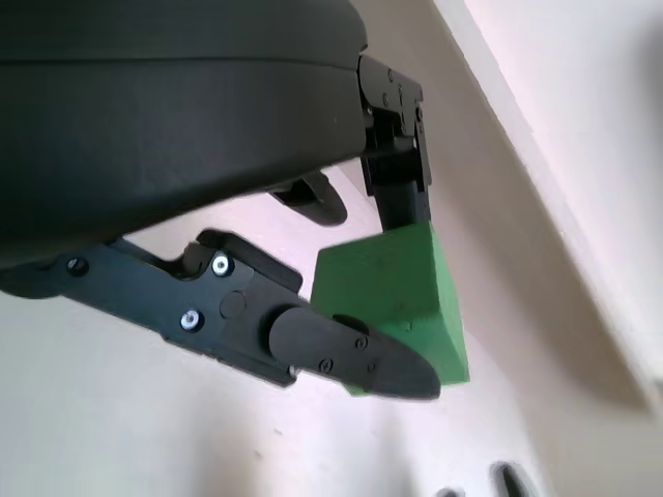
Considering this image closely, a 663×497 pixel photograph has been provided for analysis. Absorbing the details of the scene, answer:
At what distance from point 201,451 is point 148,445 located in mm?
30

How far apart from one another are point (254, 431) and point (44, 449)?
0.112 m

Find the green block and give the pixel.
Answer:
(388, 294)

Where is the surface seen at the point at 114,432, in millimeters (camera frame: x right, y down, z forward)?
(-98, 85, 182)

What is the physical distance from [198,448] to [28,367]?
0.090m

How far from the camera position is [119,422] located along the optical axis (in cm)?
18.6

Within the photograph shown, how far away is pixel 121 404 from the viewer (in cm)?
19.0

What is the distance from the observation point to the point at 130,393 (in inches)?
7.69

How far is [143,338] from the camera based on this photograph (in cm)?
21.2

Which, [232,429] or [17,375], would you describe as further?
[232,429]

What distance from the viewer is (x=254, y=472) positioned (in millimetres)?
229

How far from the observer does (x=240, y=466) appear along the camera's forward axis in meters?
0.225

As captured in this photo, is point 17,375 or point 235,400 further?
point 235,400

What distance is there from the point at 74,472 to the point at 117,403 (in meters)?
0.031

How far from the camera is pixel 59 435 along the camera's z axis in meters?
0.166

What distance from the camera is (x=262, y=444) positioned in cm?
24.3

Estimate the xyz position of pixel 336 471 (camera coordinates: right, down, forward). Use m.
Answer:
(0.004, 0.158, 0.281)
